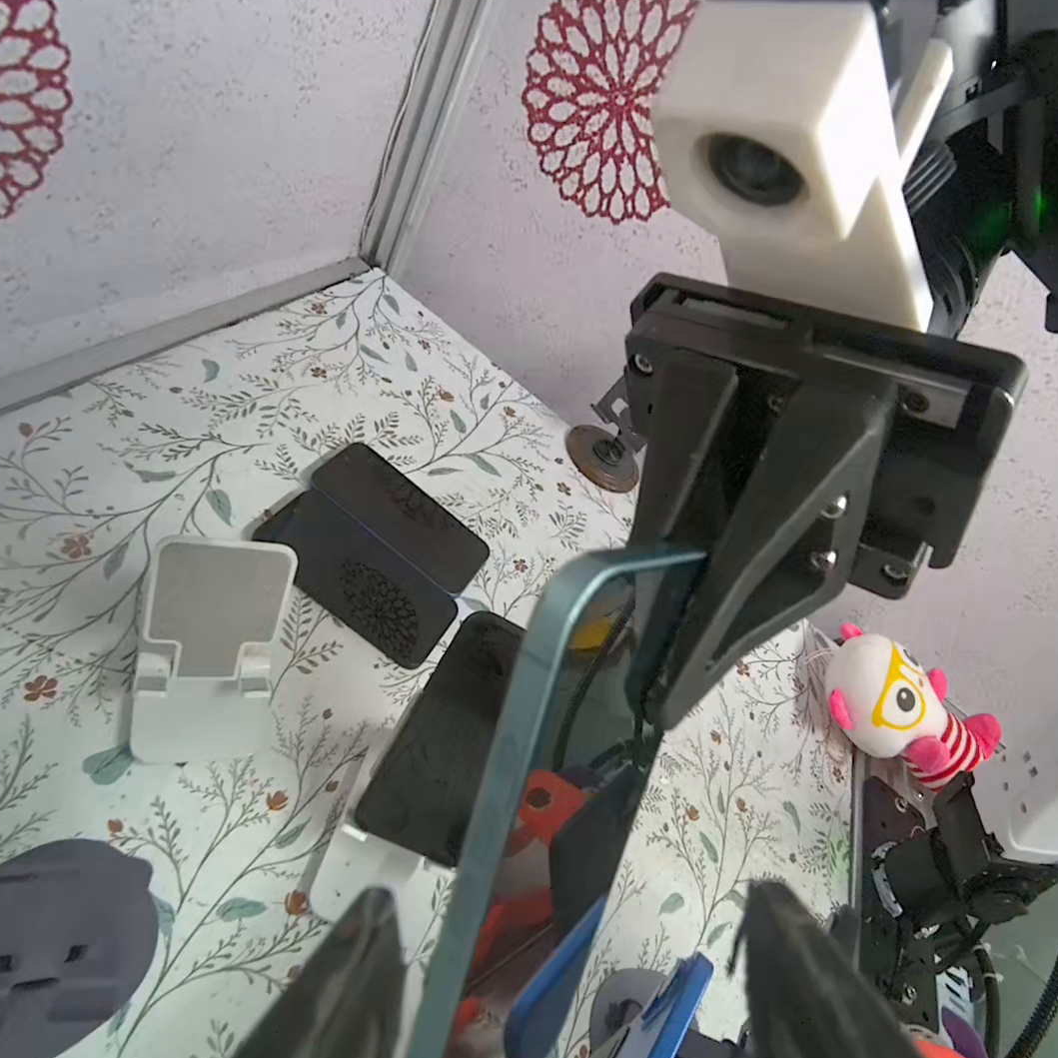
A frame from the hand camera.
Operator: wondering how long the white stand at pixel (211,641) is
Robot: Roughly 0.13m.
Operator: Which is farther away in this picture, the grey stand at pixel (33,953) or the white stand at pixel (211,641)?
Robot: The white stand is further.
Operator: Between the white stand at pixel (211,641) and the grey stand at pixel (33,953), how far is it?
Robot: Roughly 0.15m.
